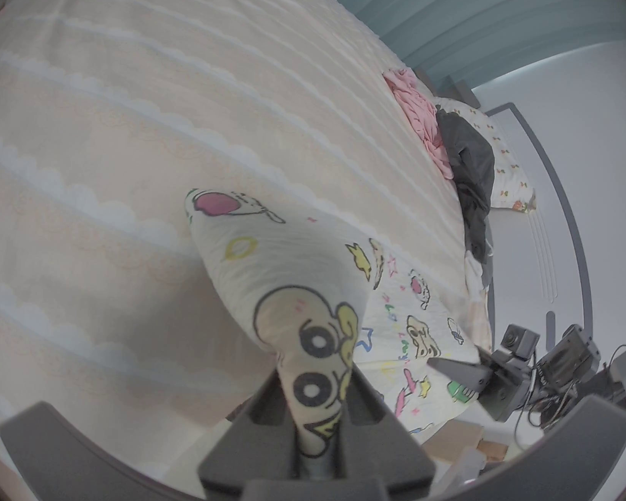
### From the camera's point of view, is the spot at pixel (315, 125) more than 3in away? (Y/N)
Y

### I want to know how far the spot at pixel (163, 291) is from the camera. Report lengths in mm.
Close to 98mm.

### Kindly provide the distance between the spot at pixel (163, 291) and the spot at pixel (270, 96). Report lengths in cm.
I get 19.9cm.

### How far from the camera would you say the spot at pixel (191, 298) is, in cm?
Maybe 10.7cm.

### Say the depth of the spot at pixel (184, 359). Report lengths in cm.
9.7cm.

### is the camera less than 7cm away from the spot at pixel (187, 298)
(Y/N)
N

